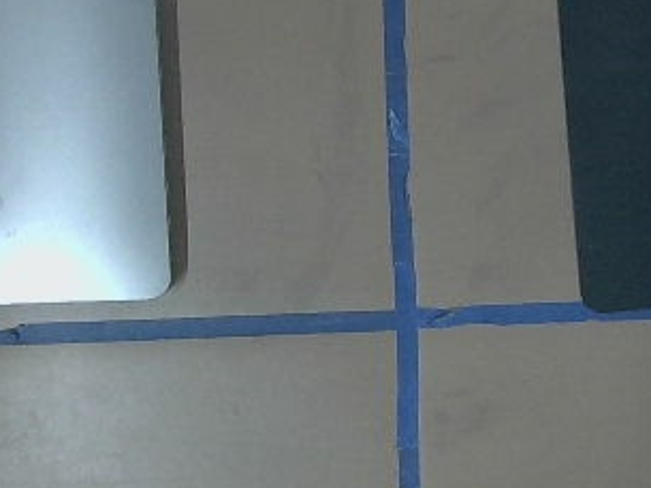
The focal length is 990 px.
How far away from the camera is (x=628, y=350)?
18.02 inches

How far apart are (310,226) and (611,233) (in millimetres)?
140

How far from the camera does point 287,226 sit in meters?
0.458

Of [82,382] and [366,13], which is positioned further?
[82,382]

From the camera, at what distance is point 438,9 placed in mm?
442

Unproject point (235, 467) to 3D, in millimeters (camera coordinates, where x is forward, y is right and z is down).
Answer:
(474, -42, 106)

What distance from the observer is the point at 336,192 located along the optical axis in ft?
1.492

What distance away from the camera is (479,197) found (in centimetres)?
45.2

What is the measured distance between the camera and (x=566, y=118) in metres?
0.445

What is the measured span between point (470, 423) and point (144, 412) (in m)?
0.154

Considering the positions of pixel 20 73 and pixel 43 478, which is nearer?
pixel 20 73

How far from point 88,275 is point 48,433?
0.079 meters

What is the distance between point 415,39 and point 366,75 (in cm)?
2.8

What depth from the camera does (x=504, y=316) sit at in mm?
458

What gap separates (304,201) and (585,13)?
0.154 metres

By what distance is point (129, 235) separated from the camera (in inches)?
17.98

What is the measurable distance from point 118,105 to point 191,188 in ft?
0.159

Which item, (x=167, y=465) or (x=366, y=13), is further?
(x=167, y=465)

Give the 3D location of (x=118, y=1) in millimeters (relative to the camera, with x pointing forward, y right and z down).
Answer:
(444, -90, -107)

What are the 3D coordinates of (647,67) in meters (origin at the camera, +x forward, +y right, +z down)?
(0.440, 0.147, -0.081)

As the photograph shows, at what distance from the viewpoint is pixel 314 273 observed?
18.12 inches
